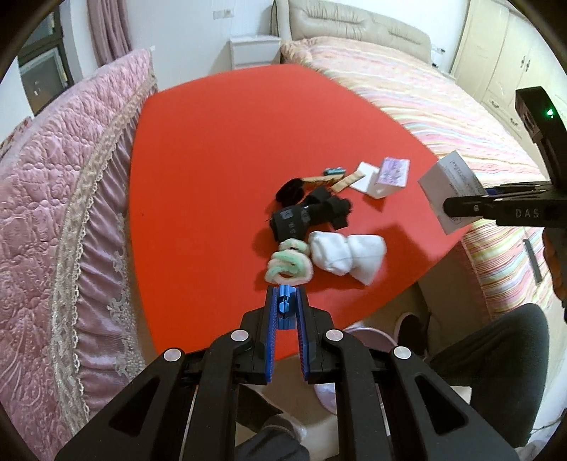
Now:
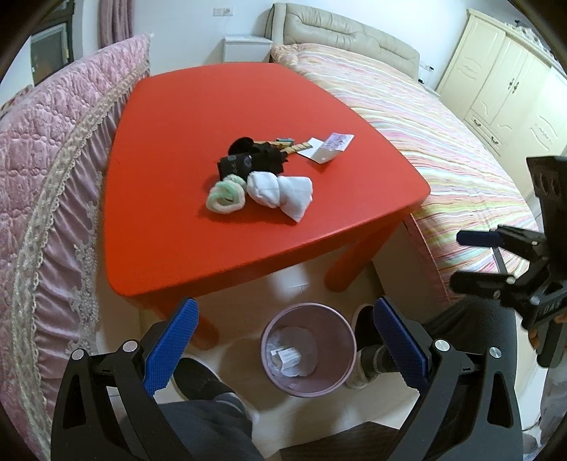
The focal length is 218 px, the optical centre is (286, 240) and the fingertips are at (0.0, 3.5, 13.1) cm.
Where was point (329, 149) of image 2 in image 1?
[387, 184]
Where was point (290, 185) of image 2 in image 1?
[363, 252]
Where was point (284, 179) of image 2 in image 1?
[354, 244]
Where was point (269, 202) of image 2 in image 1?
[339, 272]
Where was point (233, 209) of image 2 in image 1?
[299, 282]
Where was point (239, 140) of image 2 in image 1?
[288, 182]
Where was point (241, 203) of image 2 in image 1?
[308, 276]
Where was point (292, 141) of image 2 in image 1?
[343, 172]
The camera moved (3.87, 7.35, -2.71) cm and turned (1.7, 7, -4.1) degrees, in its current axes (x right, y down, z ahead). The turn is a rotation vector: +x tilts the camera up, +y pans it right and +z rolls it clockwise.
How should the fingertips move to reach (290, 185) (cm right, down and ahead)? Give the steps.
Same point in image 1: (363, 252)
Lens distortion: small
With the camera's turn undone = (363, 252) rotated by (-1.7, -7, 4.1) degrees = (333, 262)
Shift in y = 262 - 185 = 77 px
Pixels from centre = 262 - 240 = 22 px
Depth = (focal length * move down - pixels from centre * move ahead) / shift = (218 * 7.35 - 22 * (-2.71)) / 77 = (1602.3 - (-59.62)) / 77 = 1661.92 / 77 = 21.6 cm
Right of the camera = (x - centre x) * depth / focal length = (290 - 286) * 21.6 / 218 = 0.4 cm
Down from the camera = (y - centre y) * depth / focal length = (185 - 240) * 21.6 / 218 = -5.4 cm
From the fingertips = (right, down, depth) - fingertips = (0.4, -5.4, 21.6) - (0.0, 3.5, 13.1) = (0.4, -8.9, 8.5) cm
Between the fingers? no
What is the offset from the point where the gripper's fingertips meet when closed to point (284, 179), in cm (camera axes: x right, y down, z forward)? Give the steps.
Same point in image 1: (354, 244)
Lens distortion: small
With the camera's turn undone = (354, 244) rotated by (-1.7, -7, 4.1) degrees = (325, 254)
Shift in y = 254 - 179 = 75 px
Pixels from centre = 254 - 240 = 14 px
Depth = (focal length * move down - pixels from centre * move ahead) / shift = (218 * 7.35 - 14 * (-2.71)) / 75 = (1602.3 - (-37.94)) / 75 = 1640.24 / 75 = 21.9 cm
Right of the camera: about -0.2 cm
Down from the camera: about -6.3 cm
From the fingertips = (right, down, depth) - fingertips = (-0.2, -6.3, 21.9) - (0.0, 3.5, 13.1) = (-0.2, -9.8, 8.8) cm
Between the fingers? no
